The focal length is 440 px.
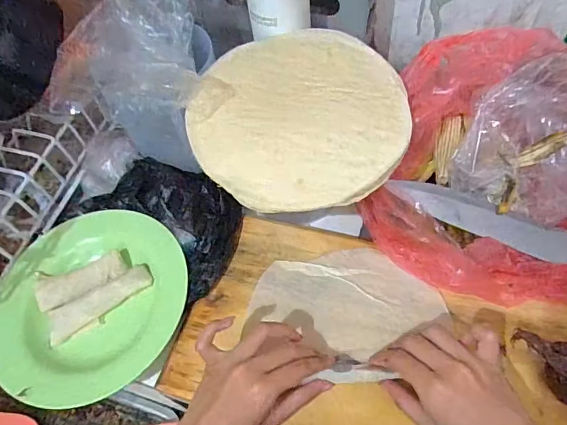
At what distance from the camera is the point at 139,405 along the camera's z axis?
58.7 cm

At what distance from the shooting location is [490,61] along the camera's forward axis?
40.3 centimetres

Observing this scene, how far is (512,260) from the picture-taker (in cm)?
40.6

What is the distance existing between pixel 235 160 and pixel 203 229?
116 mm

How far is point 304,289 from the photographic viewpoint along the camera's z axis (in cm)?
43.0

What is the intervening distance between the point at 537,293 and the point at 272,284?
0.249 metres

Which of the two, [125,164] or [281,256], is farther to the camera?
[125,164]

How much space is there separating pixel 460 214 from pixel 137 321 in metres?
0.325

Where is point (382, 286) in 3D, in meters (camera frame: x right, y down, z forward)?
(0.096, 0.072, 0.427)

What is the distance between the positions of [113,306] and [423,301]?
0.307 m

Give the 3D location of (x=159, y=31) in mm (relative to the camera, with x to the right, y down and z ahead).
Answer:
(-129, -191, 470)

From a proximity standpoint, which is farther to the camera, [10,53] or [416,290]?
[10,53]

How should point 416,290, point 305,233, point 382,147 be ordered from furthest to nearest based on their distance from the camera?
1. point 305,233
2. point 416,290
3. point 382,147

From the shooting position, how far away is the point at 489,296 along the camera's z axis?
40.7 cm

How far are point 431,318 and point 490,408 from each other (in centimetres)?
10.9

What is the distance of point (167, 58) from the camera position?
48.3 centimetres

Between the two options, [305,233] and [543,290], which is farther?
[305,233]

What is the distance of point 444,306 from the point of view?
406mm

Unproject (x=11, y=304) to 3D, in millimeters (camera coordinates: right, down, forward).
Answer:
(-273, 92, 456)

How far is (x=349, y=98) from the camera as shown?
1.311ft

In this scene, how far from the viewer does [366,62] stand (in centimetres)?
42.0

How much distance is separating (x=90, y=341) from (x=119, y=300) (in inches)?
1.80

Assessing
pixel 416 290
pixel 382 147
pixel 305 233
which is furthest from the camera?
pixel 305 233
